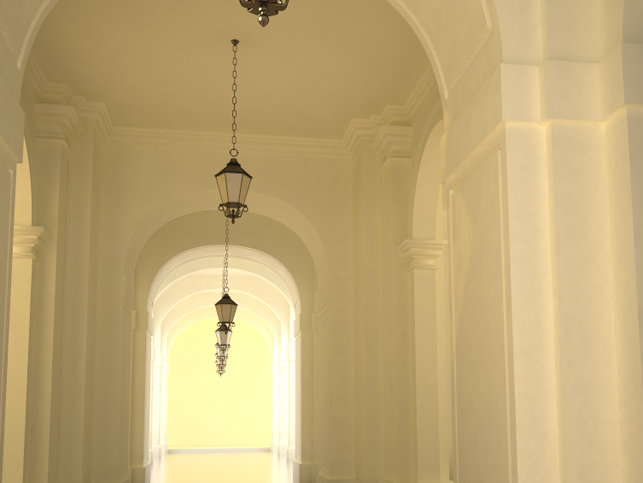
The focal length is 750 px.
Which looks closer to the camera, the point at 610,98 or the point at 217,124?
the point at 610,98

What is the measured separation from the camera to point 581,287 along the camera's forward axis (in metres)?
5.08

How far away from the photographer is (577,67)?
213 inches

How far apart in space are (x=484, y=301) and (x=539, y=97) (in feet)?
4.97

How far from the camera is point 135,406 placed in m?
17.0

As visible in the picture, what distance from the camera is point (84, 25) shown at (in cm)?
1025

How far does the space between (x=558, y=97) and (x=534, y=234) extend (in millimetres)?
983

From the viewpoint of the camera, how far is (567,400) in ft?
16.0

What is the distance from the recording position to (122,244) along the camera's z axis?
13.3 m

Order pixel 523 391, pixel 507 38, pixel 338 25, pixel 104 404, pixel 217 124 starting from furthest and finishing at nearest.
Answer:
1. pixel 217 124
2. pixel 104 404
3. pixel 338 25
4. pixel 507 38
5. pixel 523 391

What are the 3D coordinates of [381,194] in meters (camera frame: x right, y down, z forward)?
(1.03, -0.79, 12.98)

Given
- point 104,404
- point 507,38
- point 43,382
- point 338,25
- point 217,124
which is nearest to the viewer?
point 507,38

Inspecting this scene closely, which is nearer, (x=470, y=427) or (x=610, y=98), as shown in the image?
(x=610, y=98)

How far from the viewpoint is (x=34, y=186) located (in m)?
11.3

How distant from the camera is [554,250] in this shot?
5147 millimetres

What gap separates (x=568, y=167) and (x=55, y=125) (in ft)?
29.0

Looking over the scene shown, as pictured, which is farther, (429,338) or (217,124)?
(217,124)

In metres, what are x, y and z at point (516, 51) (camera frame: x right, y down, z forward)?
(1.41, -1.36, 5.53)

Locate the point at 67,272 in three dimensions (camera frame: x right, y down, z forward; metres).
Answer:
(-4.00, 0.50, 11.97)

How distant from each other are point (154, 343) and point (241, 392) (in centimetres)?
1362

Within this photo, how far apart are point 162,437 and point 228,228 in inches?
697

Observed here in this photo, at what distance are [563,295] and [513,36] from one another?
6.31 feet

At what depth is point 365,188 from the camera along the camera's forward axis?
13103 mm
